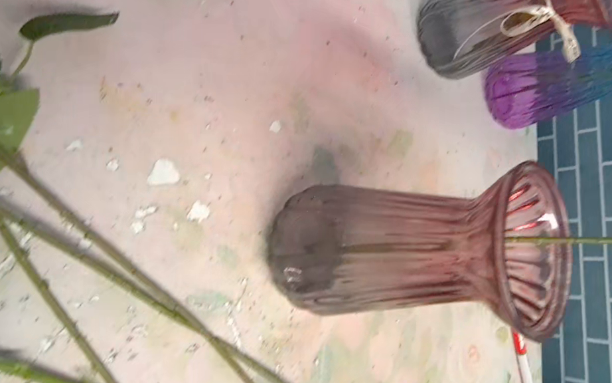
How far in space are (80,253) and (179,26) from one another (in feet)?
0.529

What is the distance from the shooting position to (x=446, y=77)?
0.555 m

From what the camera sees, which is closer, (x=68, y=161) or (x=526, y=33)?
(x=68, y=161)

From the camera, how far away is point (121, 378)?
0.323 metres

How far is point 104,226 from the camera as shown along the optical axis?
0.322 meters

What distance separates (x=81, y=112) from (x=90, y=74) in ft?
0.079

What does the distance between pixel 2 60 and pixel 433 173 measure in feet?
1.351

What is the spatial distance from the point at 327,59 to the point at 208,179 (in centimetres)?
16.6

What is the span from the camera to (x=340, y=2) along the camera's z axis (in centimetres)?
45.8

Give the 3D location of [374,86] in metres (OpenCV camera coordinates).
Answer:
(0.077, -0.108, 0.482)

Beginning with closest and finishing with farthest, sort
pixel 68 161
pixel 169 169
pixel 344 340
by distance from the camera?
pixel 68 161
pixel 169 169
pixel 344 340

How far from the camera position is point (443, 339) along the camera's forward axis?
52.7 cm

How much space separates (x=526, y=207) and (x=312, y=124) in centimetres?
21.7

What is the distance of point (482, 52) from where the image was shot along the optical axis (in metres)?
0.486

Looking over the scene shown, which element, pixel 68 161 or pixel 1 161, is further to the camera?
pixel 68 161

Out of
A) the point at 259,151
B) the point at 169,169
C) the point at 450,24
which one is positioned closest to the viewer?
the point at 169,169

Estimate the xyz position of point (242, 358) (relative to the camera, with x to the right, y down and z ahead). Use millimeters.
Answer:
(-43, 117, 368)

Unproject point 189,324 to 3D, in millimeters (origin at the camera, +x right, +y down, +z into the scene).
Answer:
(-76, 85, 346)

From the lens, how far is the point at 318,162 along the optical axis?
0.428 metres

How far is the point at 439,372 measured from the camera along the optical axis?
20.40 inches

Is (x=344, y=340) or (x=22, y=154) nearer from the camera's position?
(x=22, y=154)

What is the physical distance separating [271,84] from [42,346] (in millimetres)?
230

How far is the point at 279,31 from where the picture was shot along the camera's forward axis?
0.411 metres
